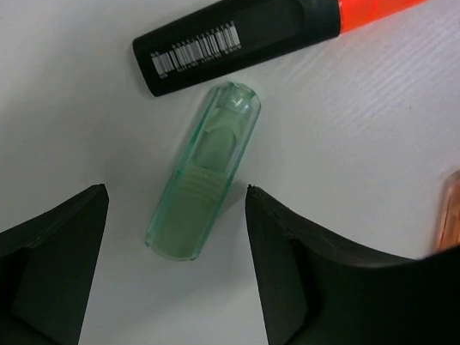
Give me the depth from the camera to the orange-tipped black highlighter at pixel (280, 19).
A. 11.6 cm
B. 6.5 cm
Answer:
A. 11.6 cm
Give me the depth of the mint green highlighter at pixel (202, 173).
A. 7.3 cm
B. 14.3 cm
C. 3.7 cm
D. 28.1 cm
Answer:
B. 14.3 cm
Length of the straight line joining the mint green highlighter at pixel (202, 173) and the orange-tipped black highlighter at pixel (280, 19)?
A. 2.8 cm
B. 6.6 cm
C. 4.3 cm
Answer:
B. 6.6 cm
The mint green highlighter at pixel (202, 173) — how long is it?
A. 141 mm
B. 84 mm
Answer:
B. 84 mm
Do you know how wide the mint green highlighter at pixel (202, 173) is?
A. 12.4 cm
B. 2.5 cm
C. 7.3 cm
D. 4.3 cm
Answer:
B. 2.5 cm
